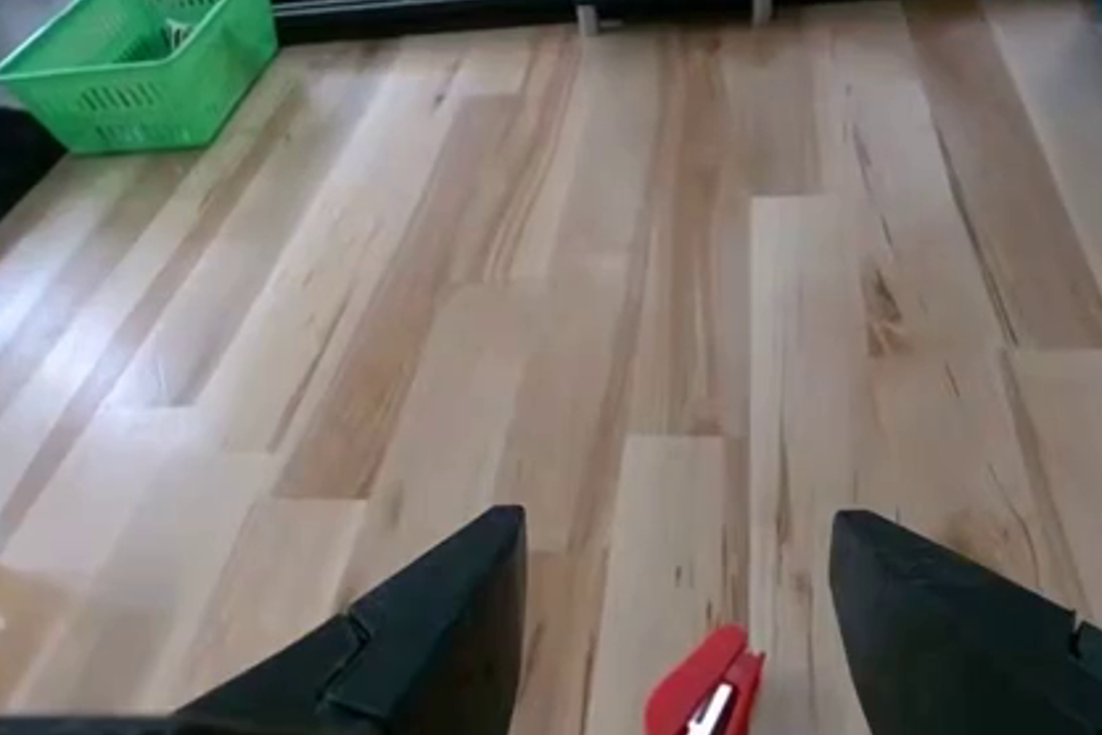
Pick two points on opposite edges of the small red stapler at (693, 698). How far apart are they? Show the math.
Real size ≈ 2.5 cm
Opposite edges: (658, 687), (748, 717)
Size in the image = sqrt((748 - 658)^2 + (717 - 687)^2) = 95 px
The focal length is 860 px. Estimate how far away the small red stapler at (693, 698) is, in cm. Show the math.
Distance = focal length * real size / size in the image = 860 * 2.5 / 95 = 22.6 cm
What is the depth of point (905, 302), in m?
0.340
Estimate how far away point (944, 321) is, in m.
0.330
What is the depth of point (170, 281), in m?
0.413
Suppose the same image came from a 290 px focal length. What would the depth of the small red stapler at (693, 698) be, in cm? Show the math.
Distance = focal length * real size / size in the image = 290 * 2.5 / 95 = 7.6 cm
